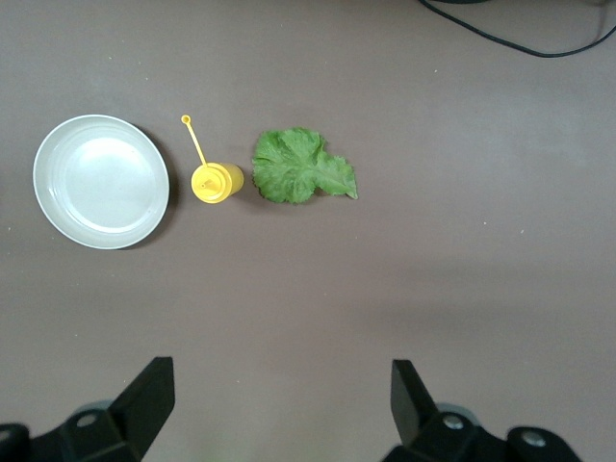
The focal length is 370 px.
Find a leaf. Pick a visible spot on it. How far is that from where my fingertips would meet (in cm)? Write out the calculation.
Where the fingertips would meet: pixel (285, 368), depth ≈ 16.4 cm
Leaf: pixel (292, 163), depth ≈ 56.6 cm
Ahead = object depth − fingertip depth = 56.6 − 16.4 = 40.2 cm
Right of the fingertips ≈ -1.7 cm
Down from the fingertips ≈ -16.5 cm
Distance = √(ahead² + right² + down²) = √(40.2² + (-1.7)² + (-16.5)²) = 43.5 cm
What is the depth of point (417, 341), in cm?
62.9
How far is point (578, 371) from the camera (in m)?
0.646
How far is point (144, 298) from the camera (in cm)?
60.5
